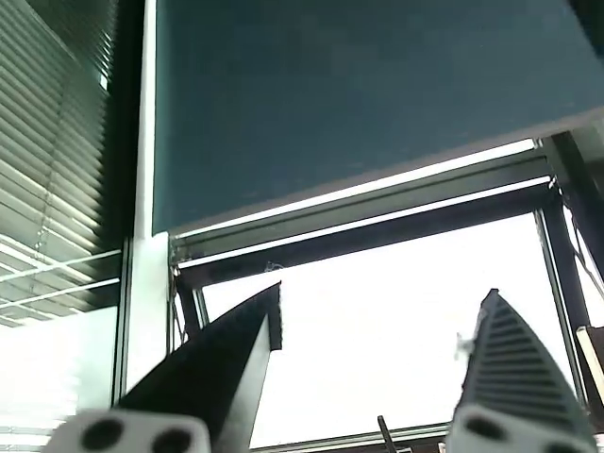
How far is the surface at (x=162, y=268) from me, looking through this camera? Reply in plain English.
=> The depth of the surface at (x=162, y=268) is 100.8cm.
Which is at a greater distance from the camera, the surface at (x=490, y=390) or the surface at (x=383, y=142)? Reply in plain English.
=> Comparing how far the surface at (x=490, y=390) and the surface at (x=383, y=142) are from the camera, the farther is the surface at (x=383, y=142).
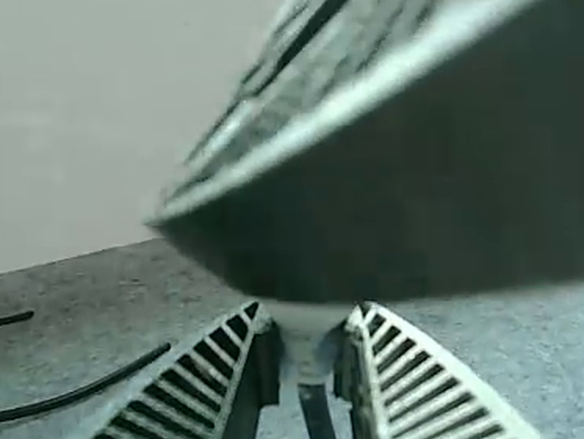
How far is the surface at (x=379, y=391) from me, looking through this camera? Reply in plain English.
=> The depth of the surface at (x=379, y=391) is 10.0cm.
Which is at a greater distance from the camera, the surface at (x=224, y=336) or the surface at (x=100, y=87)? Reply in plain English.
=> Comparing how far the surface at (x=224, y=336) and the surface at (x=100, y=87) are from the camera, the farther is the surface at (x=100, y=87).
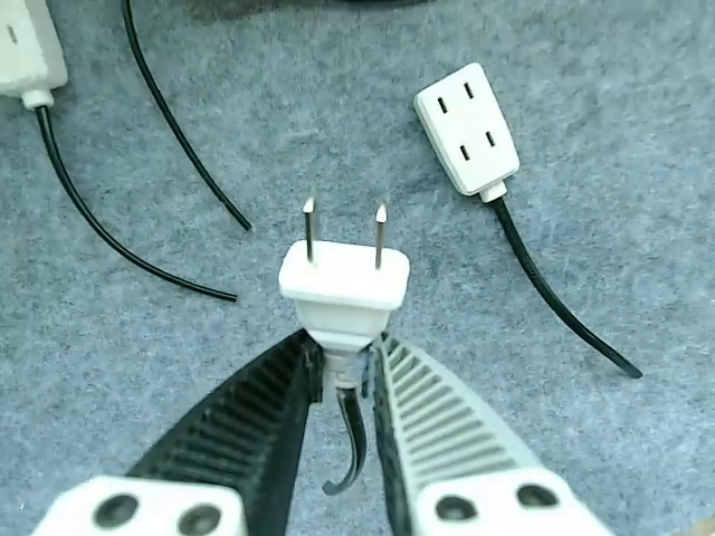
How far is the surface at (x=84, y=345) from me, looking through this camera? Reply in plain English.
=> The depth of the surface at (x=84, y=345) is 25.0cm.
